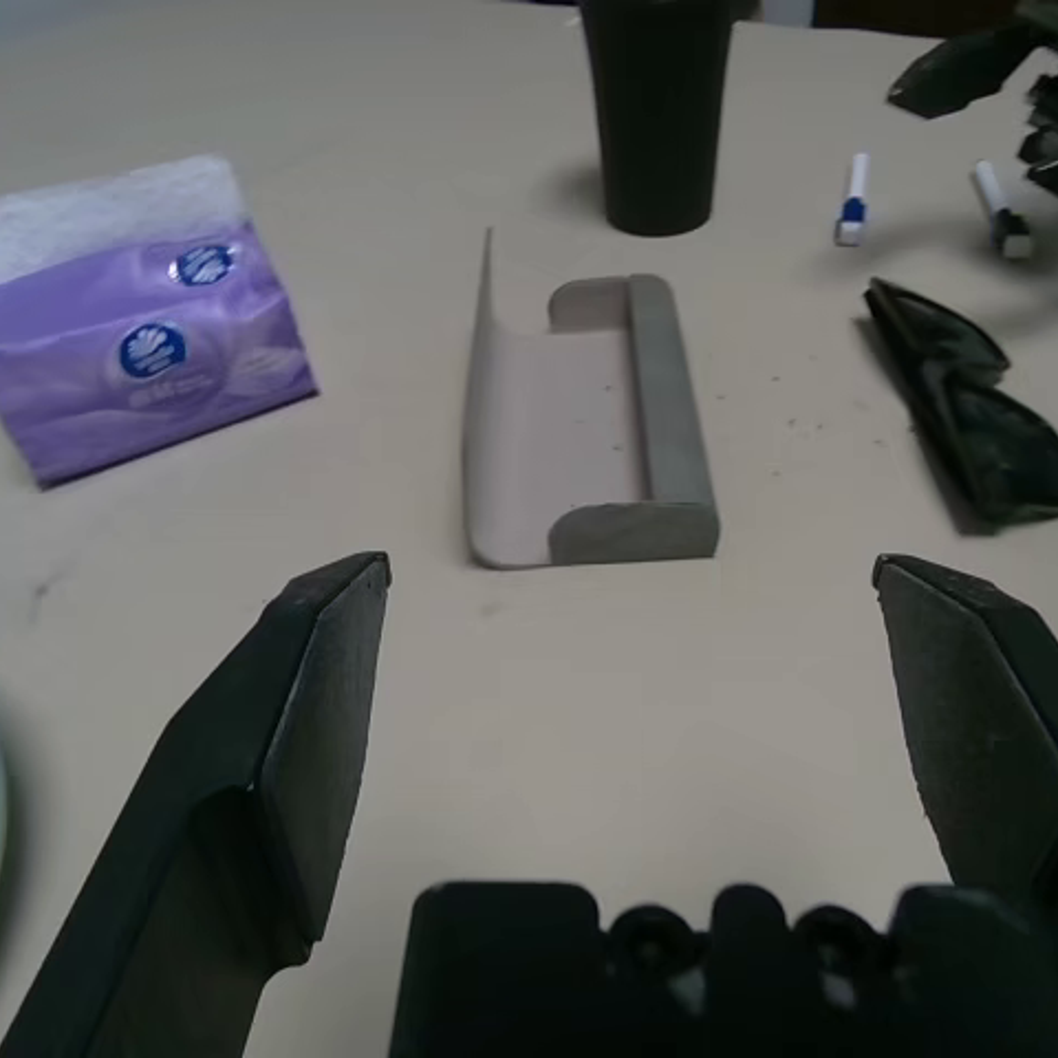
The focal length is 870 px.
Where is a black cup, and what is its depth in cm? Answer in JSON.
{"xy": [655, 49], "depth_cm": 39.7}
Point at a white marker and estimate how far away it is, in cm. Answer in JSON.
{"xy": [851, 214], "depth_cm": 44.8}
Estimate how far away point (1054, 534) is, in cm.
28.8
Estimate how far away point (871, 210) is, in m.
0.475
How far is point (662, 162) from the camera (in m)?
0.438
